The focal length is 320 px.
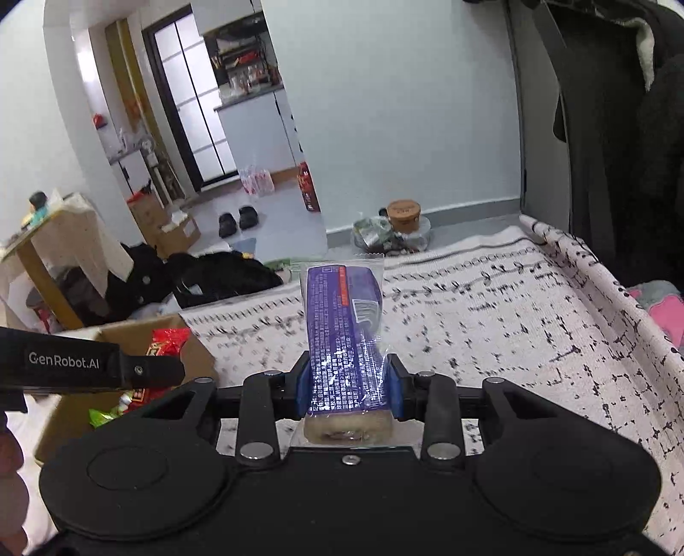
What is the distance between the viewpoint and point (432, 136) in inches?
43.70

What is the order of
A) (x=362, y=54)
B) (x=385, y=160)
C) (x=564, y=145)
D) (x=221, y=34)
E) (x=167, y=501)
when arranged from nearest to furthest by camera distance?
(x=167, y=501) < (x=564, y=145) < (x=362, y=54) < (x=385, y=160) < (x=221, y=34)

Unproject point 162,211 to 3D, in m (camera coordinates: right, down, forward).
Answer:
(-1.192, -0.441, 1.724)

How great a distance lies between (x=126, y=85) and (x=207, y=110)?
3.091 feet

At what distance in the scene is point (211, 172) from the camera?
2.755m

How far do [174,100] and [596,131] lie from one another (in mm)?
3197

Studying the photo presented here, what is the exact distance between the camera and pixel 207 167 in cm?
271.4

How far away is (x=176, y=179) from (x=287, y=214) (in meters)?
1.678

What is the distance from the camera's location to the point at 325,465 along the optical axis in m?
0.054

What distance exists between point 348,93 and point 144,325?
105.4 centimetres

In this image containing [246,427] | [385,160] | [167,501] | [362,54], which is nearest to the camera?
[167,501]

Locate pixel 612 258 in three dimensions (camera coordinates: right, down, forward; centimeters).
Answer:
(24.4, -2.1, 22.3)

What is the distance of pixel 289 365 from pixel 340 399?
0.213 metres

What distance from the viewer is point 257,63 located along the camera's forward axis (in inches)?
81.17

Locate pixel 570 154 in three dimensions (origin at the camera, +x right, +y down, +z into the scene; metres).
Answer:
(0.272, -0.158, 0.304)

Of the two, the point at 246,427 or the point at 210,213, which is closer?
the point at 246,427

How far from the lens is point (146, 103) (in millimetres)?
2190

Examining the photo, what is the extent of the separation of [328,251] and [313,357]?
1.241 meters

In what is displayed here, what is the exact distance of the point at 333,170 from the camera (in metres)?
1.209

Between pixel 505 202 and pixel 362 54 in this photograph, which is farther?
pixel 505 202

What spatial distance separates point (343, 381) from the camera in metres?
0.117

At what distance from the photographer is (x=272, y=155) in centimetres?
222.7

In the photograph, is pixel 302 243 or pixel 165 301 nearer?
pixel 165 301
